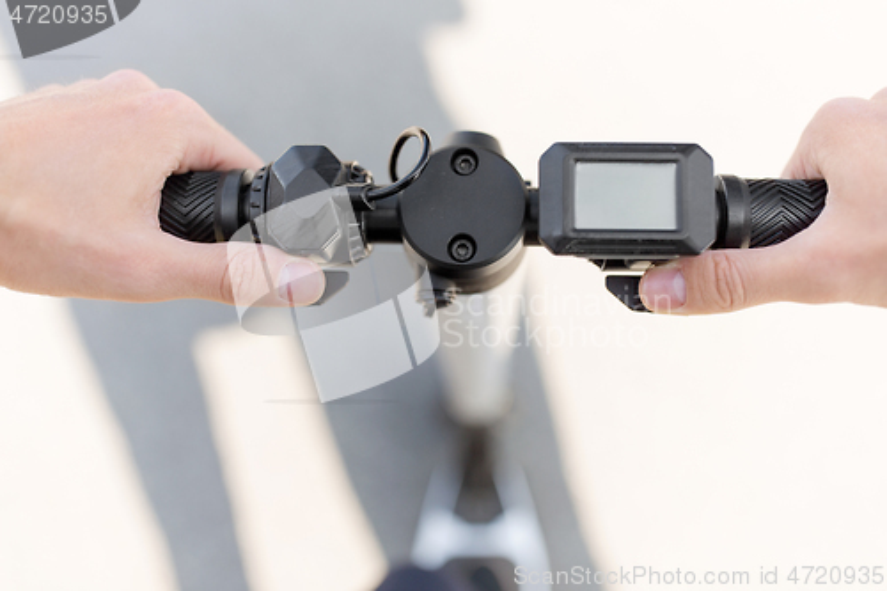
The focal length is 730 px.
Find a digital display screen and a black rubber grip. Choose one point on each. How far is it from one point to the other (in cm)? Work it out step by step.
Digital display screen: at (627, 196), depth ~ 26.9 cm
Black rubber grip: at (783, 208), depth ~ 31.2 cm
Offset in the image plane ~ 7.8 cm
Depth offset = 31.2 - 26.9 = 4.3 cm
Distance = sqrt(offset in the image plane**2 + depth offset**2) = sqrt(7.8**2 + 4.3**2) = 8.9 cm
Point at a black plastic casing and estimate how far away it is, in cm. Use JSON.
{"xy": [628, 238], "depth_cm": 26.7}
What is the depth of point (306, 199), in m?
0.29
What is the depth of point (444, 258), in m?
0.30
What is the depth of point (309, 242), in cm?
29.7
